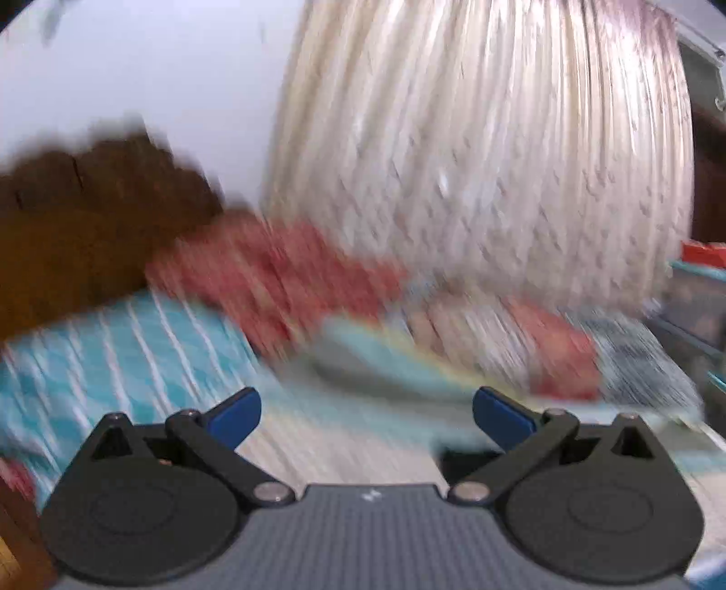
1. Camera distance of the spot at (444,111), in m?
Approx. 1.267 m
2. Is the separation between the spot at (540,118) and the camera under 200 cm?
Yes
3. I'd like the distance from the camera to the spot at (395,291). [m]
Approx. 1.093 m
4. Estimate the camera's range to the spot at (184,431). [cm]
Approx. 7.9 cm
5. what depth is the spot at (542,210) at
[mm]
Approx. 1307 mm
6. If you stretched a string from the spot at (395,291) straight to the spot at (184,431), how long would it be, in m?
Approx. 1.027 m
